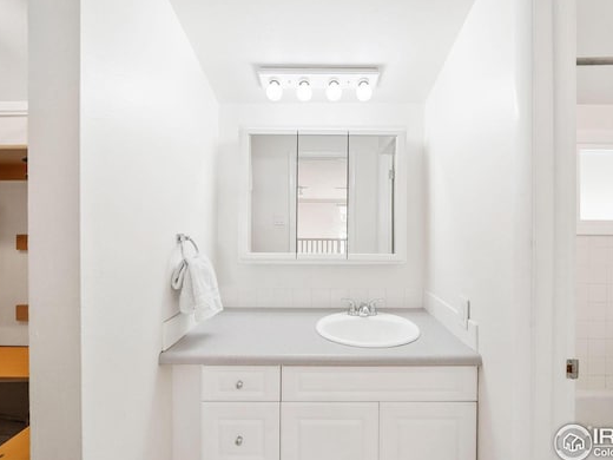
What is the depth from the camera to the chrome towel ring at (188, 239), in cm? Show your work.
Edge pixels: (184, 233), (195, 255)
Actual size across the line of sight ≈ 10.7 cm
Apparent size = √((195 − 184)² + (255 − 233)²) = 25 px
Focal length ≈ 330 px
Distance from the camera = focal length × actual size / apparent size = 330 × 10.7 / 25 = 141.2 cm
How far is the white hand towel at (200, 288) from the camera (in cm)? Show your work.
Edge pixels: (185, 256), (207, 320)
Actual size across the line of sight ≈ 27.5 cm
Apparent size = √((207 − 185)² + (320 − 256)²) = 68 px
Distance from the camera = focal length × actual size / apparent size = 330 × 27.5 / 68 = 133.5 cm
